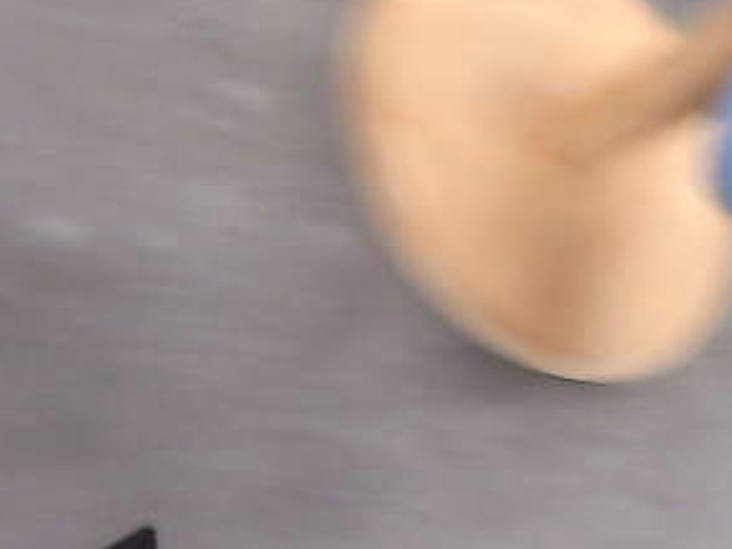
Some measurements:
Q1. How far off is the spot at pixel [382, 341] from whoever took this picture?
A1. Maybe 13.2 in.

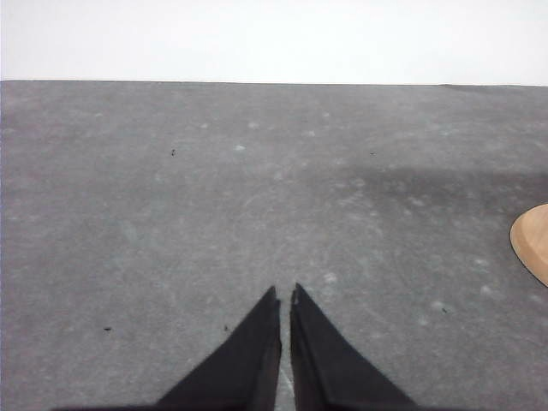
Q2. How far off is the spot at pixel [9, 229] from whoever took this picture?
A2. Maybe 13.0 in.

